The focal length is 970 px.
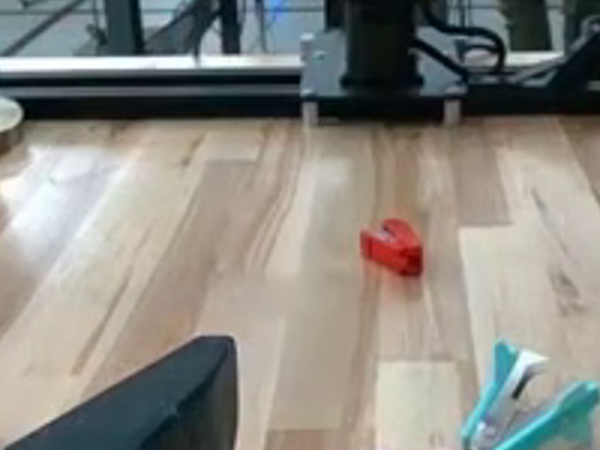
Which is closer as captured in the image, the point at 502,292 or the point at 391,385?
the point at 391,385

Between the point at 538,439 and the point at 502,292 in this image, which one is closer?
the point at 538,439

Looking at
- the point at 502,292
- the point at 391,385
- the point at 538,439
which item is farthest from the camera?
the point at 502,292

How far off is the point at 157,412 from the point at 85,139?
2.180ft

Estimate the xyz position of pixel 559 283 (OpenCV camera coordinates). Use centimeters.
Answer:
(13.6, 3.0, 49.4)

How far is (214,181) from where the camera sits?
2.117 feet

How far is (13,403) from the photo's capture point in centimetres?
42.7

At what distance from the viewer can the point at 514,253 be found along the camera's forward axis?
1.726 ft

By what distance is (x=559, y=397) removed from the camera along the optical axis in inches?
14.56

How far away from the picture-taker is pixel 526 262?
20.39 inches

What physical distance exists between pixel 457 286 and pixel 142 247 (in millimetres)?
181

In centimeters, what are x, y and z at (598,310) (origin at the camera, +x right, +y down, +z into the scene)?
(14.8, 4.2, 46.6)

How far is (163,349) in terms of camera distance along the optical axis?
461 millimetres

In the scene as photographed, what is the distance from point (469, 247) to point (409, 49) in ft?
0.809

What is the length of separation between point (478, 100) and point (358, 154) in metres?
0.120

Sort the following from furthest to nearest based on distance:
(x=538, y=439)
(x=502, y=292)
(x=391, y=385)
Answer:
(x=502, y=292) → (x=391, y=385) → (x=538, y=439)

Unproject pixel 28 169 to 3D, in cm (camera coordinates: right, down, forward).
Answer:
(-18.2, -3.7, 68.4)

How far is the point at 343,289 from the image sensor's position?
0.502 meters

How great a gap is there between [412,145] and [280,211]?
13.9cm

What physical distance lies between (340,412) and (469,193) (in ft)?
0.794

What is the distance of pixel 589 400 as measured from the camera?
36.9 centimetres

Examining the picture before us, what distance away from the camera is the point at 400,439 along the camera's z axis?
386 mm
